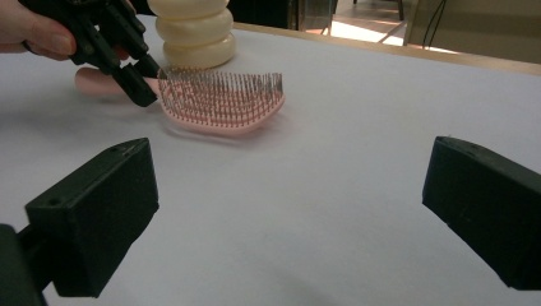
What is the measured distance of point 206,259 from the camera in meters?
0.161

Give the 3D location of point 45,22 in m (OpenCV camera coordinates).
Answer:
(-0.185, -0.109, 0.227)

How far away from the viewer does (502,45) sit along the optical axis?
3.738ft

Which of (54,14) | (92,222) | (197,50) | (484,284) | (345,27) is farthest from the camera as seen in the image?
(345,27)

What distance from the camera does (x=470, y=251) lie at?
0.498 feet

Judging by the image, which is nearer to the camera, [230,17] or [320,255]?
[320,255]

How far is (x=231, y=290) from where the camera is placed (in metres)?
0.146

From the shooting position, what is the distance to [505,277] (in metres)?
0.069

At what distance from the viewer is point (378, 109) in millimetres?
274

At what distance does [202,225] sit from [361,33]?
114.99 inches

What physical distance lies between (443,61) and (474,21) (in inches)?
42.62

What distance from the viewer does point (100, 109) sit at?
0.315m

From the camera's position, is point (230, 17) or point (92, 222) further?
point (230, 17)

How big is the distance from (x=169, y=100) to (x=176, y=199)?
109mm

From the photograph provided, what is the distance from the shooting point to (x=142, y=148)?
0.081 m

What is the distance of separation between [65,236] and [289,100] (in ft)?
0.865

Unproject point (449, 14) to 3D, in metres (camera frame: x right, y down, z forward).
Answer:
(0.790, -0.611, 1.203)

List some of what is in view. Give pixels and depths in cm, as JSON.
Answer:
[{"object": "cream ribbed jar", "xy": [194, 32], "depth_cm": 34.4}, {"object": "pink brush", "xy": [220, 101], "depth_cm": 25.4}]
